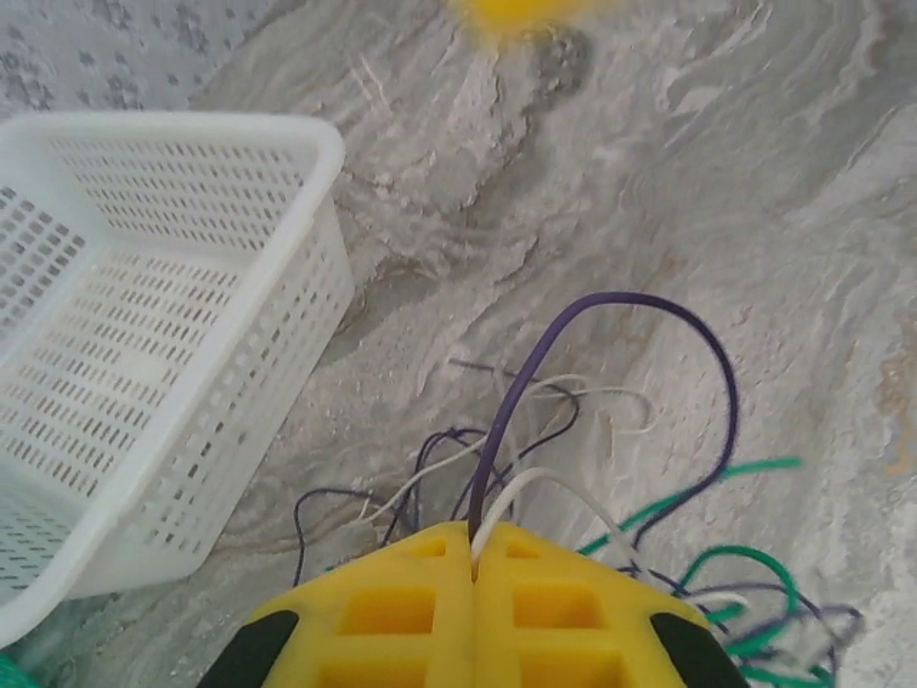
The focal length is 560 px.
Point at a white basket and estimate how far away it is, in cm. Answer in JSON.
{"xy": [176, 283], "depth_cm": 41.7}
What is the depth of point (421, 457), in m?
0.29
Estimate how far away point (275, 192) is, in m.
0.33
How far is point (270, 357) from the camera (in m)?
0.28
